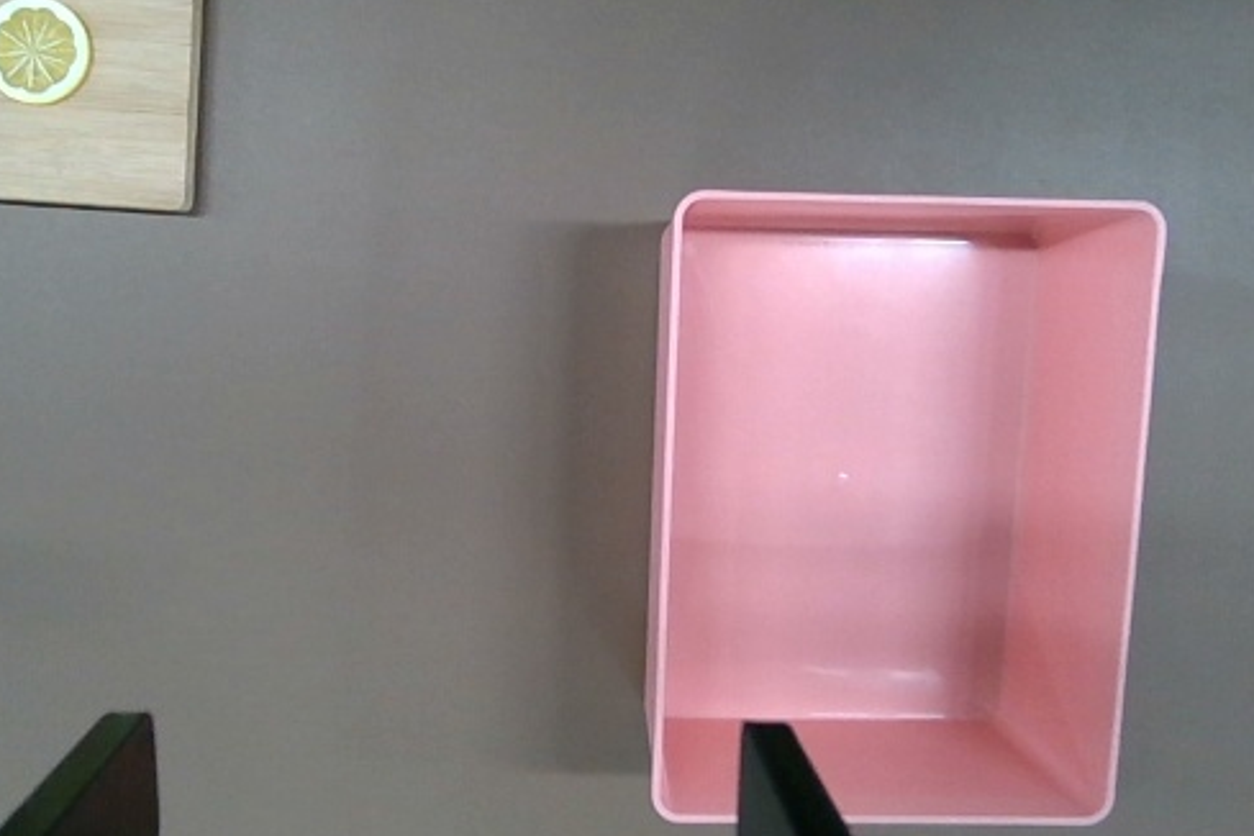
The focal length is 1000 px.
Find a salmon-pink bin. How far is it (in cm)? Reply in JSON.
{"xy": [901, 501], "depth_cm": 60.2}
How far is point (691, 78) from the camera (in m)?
0.572
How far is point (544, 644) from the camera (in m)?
0.608
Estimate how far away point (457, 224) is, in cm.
57.9
